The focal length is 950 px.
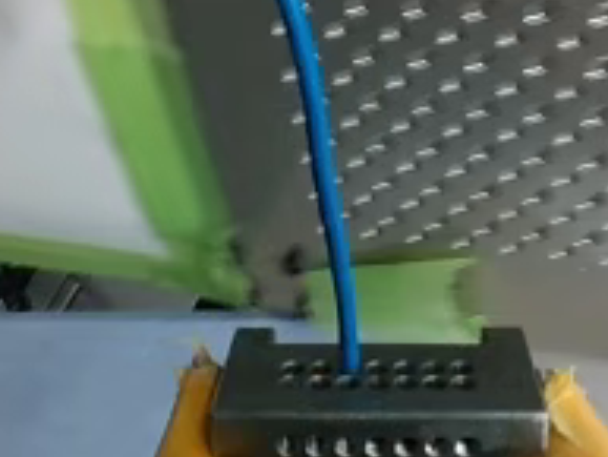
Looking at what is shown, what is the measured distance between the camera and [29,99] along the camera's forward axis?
1.357ft

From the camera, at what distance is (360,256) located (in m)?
0.42

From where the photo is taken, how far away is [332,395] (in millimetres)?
117

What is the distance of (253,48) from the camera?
35.1 centimetres

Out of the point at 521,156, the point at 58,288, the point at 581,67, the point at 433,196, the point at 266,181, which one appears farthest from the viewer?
the point at 58,288

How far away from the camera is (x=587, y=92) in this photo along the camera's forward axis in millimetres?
317

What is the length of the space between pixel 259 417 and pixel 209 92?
27.4 cm

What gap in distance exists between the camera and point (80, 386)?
0.52 meters

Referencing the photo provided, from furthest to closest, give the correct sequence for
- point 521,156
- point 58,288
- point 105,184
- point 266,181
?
1. point 58,288
2. point 105,184
3. point 266,181
4. point 521,156

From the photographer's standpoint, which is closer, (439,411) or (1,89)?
(439,411)

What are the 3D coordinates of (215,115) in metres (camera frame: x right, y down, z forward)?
(-0.035, -0.045, 0.383)

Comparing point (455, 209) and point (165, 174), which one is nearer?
point (455, 209)

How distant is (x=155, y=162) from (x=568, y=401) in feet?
1.03

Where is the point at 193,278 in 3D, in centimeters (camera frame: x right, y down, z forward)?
(-5.5, 2.5, 47.3)

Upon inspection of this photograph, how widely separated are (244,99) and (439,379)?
0.866ft

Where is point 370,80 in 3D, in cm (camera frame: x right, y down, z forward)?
(2.4, -5.3, 34.3)

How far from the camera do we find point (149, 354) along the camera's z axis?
49.7 centimetres

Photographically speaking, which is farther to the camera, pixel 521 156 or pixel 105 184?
pixel 105 184

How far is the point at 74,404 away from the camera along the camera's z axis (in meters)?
0.53

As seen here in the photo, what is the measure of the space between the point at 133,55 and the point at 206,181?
65 mm

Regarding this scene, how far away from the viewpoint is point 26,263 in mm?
522

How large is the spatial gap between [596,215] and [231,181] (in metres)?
0.15

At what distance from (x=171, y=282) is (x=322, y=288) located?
92 millimetres
